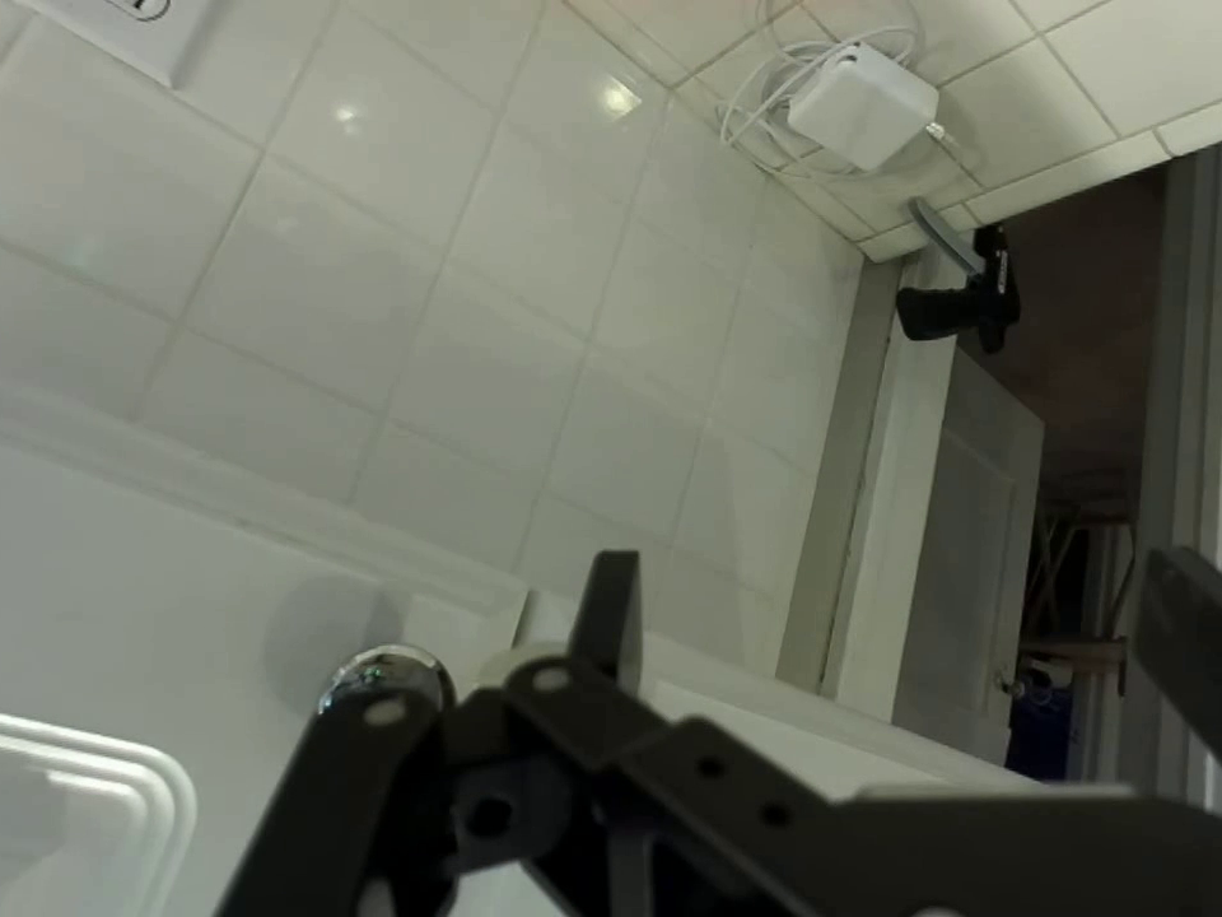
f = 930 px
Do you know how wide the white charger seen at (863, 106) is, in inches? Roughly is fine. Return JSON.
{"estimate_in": 3}
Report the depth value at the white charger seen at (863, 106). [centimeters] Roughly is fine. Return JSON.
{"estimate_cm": 64}
